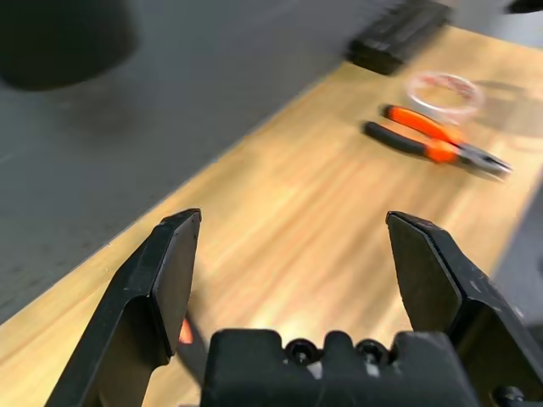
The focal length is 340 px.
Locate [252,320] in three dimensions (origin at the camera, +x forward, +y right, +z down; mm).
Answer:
(267, -15, 92)

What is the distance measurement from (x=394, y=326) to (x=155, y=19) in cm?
29.2

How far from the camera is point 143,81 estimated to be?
10.41 inches

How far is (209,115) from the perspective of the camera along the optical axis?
0.339 m

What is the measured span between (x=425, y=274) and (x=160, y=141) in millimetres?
266

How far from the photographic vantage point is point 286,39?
1.217 ft

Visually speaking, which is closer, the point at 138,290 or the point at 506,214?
the point at 138,290

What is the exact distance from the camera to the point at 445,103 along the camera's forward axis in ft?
1.415

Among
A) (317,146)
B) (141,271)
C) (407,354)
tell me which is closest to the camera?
(407,354)

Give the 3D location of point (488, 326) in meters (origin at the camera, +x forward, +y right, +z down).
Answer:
(0.077, 0.050, 0.028)

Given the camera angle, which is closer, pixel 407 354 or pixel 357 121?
pixel 407 354

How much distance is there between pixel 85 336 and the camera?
2.71 inches

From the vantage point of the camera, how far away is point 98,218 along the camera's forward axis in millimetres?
294

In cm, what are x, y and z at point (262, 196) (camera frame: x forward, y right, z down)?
(34.6, -0.9, -0.9)

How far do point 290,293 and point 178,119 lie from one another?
18.6cm

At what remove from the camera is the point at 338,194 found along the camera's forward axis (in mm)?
341

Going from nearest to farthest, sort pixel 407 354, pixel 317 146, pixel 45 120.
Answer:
pixel 407 354, pixel 45 120, pixel 317 146

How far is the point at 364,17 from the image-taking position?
18.77 inches

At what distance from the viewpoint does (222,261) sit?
0.302 m

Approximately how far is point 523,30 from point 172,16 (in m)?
0.883

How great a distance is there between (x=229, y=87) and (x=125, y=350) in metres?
0.307

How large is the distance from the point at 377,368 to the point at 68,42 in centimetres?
14.3
